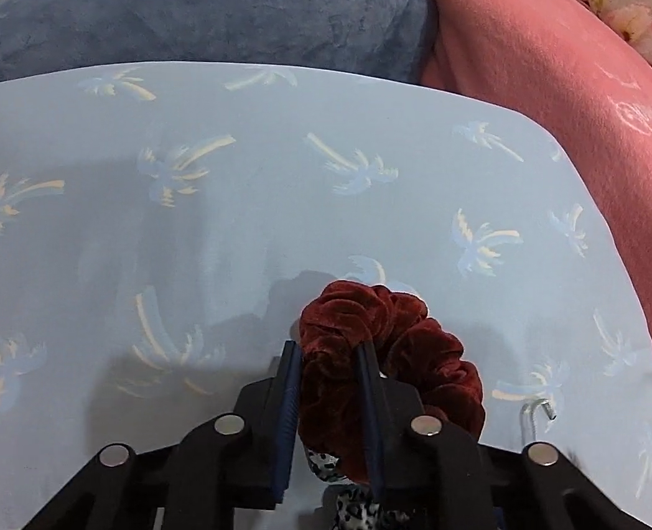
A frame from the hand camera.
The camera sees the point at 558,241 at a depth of 22.0cm.
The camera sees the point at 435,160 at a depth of 22.2cm.
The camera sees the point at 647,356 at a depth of 19.9cm.
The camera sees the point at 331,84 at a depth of 23.4cm.
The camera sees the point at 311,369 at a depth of 11.5cm.
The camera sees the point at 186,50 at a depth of 32.2cm.
